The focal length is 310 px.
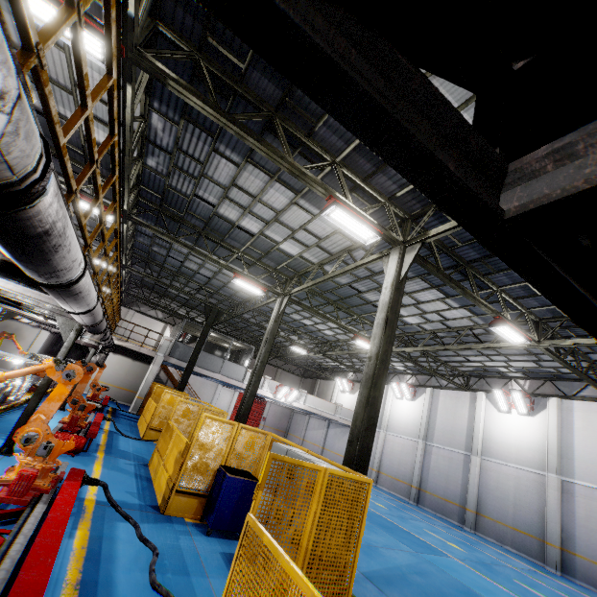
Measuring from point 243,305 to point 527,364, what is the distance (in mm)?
17353

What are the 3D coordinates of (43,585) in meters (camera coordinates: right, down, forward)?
(-2.47, 2.78, 2.96)

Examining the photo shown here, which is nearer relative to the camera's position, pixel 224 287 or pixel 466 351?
pixel 466 351

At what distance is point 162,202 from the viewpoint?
12636mm

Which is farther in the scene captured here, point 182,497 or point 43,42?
point 182,497

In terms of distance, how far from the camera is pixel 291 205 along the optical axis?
1045cm

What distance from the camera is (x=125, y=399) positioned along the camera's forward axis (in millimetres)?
23569

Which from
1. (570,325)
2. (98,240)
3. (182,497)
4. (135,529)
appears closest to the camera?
(135,529)

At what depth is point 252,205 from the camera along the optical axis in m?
11.0

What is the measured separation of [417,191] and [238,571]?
28.4 feet

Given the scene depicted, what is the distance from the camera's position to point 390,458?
78.5 feet

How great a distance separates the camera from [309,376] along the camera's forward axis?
3913 cm

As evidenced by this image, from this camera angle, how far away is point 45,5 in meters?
5.23

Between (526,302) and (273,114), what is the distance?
10969 millimetres

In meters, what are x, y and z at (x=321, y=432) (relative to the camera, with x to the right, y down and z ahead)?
(2.41, 14.30, 32.70)

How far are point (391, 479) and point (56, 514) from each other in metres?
24.0

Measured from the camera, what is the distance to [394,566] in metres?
8.20

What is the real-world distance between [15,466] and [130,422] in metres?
12.3

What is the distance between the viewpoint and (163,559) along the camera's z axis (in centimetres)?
517

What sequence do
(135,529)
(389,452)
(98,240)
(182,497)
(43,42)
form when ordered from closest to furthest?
1. (43,42)
2. (135,529)
3. (182,497)
4. (98,240)
5. (389,452)

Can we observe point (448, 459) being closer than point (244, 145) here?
No

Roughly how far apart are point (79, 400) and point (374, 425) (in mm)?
10126

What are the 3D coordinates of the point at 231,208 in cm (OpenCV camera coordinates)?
(-253, -341, 1169)
